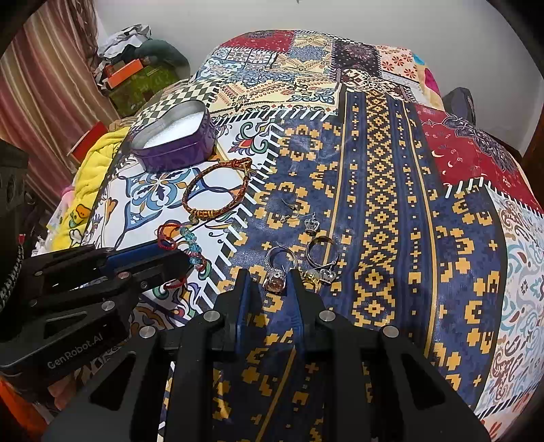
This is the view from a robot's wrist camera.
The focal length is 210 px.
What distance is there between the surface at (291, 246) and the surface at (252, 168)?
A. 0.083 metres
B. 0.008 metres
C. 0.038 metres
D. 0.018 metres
A
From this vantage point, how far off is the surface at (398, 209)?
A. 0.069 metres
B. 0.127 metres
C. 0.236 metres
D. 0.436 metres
B
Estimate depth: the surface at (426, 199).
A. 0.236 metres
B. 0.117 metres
B
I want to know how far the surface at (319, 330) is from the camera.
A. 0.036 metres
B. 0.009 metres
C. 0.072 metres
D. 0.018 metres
C
